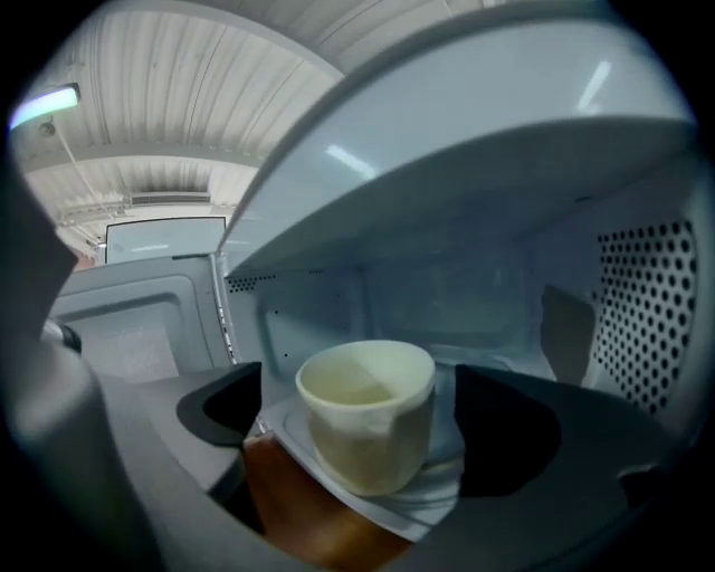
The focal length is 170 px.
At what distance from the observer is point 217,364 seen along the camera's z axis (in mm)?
139

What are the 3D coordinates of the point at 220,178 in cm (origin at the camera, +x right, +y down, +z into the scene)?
(-233.2, -180.3, 211.9)

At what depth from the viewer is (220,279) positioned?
149 mm

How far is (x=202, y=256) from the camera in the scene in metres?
0.133

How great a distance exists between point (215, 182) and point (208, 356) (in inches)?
141.42

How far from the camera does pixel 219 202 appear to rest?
276.8 centimetres

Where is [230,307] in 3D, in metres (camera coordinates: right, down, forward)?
(-0.137, 0.026, 0.156)

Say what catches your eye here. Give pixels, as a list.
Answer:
- turntable (454, 483)

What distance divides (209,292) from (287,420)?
164 millimetres

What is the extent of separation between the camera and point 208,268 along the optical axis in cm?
13.9

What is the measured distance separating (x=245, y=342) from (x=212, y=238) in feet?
5.679

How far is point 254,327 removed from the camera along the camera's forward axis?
0.175 metres

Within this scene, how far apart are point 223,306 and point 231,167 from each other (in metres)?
2.843

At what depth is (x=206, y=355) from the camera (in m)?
0.133

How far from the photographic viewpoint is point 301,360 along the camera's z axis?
0.214m
